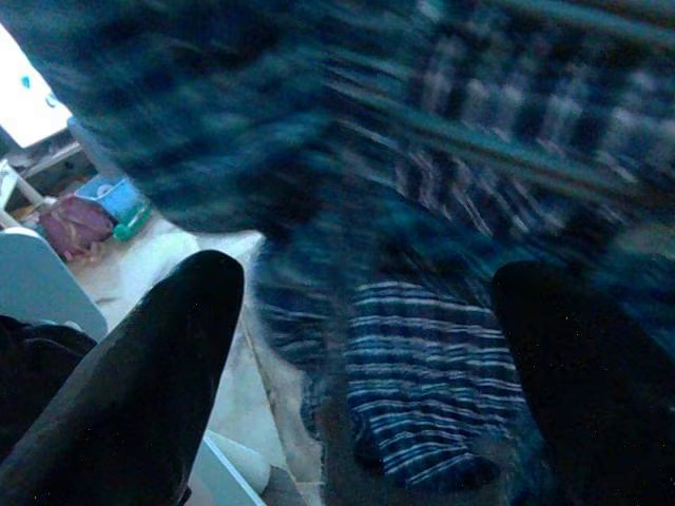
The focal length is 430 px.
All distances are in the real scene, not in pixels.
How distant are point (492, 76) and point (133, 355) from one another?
0.295 feet

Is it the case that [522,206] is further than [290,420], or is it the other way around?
[290,420]

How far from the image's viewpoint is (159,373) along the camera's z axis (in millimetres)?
61

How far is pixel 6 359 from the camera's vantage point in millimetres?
311

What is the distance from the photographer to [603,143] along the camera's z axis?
3.66 inches

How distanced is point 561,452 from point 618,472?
14mm

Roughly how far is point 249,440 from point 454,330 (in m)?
0.84

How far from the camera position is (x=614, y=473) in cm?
6.1

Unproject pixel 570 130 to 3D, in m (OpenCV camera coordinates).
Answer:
(0.050, -0.027, 0.094)

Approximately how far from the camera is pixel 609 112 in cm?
9.0

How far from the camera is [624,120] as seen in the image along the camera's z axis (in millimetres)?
90

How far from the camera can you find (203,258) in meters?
0.09

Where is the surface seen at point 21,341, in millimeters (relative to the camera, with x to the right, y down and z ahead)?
(-248, 68, 327)

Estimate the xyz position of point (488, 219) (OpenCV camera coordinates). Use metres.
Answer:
(0.039, -0.009, 0.115)

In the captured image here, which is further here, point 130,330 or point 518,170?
point 518,170

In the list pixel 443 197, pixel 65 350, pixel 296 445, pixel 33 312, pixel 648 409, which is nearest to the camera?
pixel 648 409

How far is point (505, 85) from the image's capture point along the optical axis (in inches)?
3.74

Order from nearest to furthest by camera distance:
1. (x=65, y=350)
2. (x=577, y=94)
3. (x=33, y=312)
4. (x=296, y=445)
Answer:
(x=577, y=94)
(x=65, y=350)
(x=33, y=312)
(x=296, y=445)

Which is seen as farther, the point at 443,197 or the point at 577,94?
the point at 443,197

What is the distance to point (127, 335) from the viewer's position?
6.5cm

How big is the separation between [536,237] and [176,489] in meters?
0.10

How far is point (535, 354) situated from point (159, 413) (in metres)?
0.07

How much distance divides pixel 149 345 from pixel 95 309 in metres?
0.55
